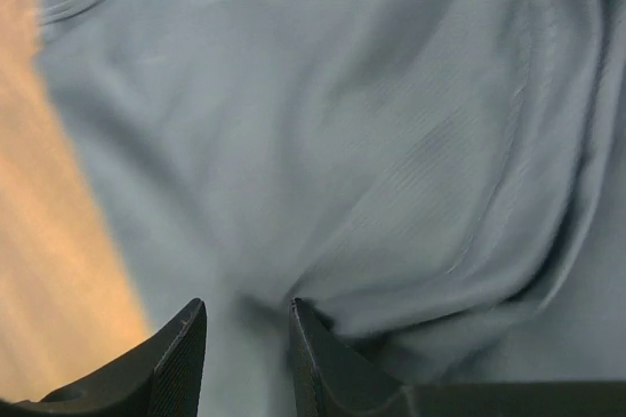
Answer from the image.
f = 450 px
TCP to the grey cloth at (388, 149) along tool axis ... 0.7 in.
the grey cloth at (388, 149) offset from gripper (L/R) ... Right by 1.6 in.
